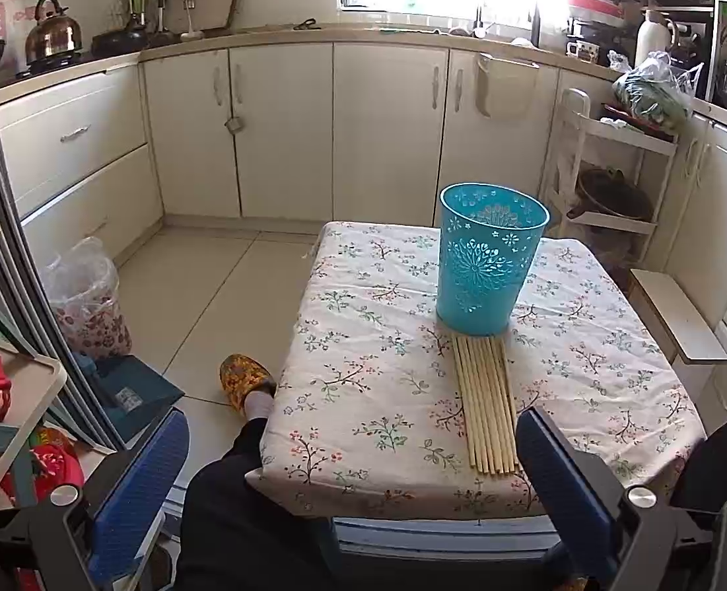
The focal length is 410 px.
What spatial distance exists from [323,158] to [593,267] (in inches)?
39.22

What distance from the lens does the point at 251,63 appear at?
1.168m

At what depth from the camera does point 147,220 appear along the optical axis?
1.447 m

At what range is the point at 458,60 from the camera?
1101mm

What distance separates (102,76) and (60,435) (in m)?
1.177

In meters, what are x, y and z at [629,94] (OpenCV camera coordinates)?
(0.778, -0.582, 0.887)

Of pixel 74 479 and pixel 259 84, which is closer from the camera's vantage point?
pixel 74 479

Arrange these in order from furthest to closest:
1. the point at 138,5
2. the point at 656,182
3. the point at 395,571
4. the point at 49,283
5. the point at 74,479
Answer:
the point at 138,5, the point at 656,182, the point at 49,283, the point at 395,571, the point at 74,479

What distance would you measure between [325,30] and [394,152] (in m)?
0.476

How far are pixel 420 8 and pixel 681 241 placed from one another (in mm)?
1388

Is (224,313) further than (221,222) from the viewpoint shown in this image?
No

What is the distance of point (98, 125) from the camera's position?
1.047 metres

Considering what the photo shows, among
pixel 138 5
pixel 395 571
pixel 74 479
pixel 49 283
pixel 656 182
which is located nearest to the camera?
pixel 74 479

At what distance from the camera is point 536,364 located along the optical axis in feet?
1.497

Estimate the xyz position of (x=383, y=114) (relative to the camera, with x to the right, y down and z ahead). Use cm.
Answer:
(7.0, -59.2, 124.0)

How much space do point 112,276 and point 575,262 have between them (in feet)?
3.407

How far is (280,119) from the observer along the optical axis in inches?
50.52

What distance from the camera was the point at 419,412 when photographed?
0.395 metres

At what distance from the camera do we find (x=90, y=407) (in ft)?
1.895

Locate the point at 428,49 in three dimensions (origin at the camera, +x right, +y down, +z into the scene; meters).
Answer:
(0.208, -0.769, 1.094)

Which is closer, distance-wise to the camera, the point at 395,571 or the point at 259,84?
the point at 395,571

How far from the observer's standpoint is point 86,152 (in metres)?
1.025

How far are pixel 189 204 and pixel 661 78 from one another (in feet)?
5.704
